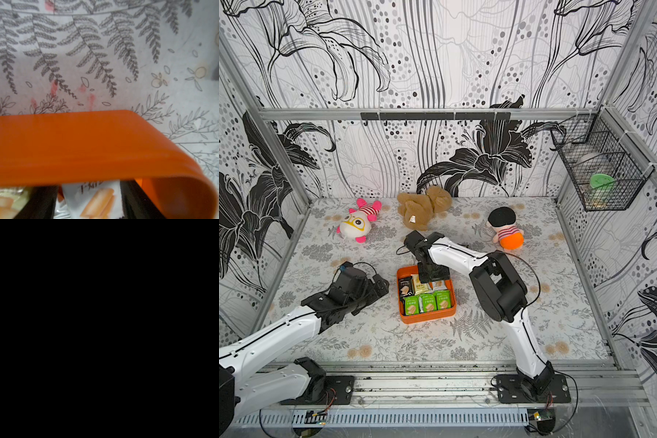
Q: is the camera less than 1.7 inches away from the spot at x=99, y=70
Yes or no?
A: No.
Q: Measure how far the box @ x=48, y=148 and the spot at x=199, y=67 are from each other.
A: ~4.5 inches.
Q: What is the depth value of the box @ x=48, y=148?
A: ~1.9 inches.
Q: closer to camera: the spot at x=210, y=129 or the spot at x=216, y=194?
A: The spot at x=216, y=194.
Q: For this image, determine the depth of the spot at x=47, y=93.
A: ~3.2 inches.
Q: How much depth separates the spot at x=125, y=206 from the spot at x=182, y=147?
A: ~1.3 inches.
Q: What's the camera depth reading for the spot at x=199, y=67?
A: ~4.0 inches.
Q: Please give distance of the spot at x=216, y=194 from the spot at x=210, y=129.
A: ~3.4 inches.
